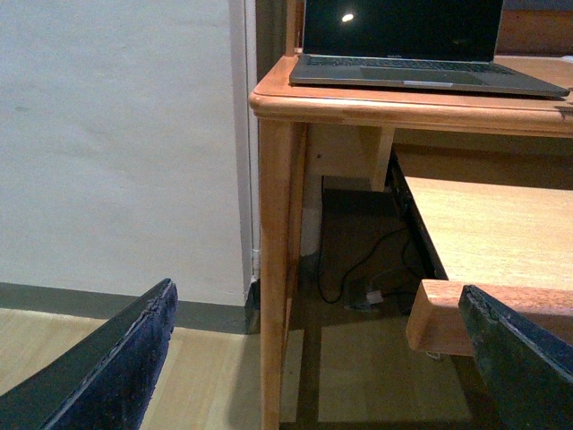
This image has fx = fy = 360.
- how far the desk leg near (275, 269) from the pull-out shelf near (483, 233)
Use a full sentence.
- Measured in 3D, the distance from the desk leg near (275, 269) to the pull-out shelf near (483, 233) is 10.8in.
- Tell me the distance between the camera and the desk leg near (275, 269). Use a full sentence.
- The camera is separated from the desk leg near (275, 269) by 19.4in.
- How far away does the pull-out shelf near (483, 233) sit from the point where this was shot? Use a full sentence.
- Along the camera's viewing axis, the pull-out shelf near (483, 233) is 11.5in out.
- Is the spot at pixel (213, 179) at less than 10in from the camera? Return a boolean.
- false
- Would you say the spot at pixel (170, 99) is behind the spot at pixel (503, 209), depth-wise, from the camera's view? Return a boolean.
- true
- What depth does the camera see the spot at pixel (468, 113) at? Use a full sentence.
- The camera's distance to the spot at pixel (468, 113) comes out to 13.3in.
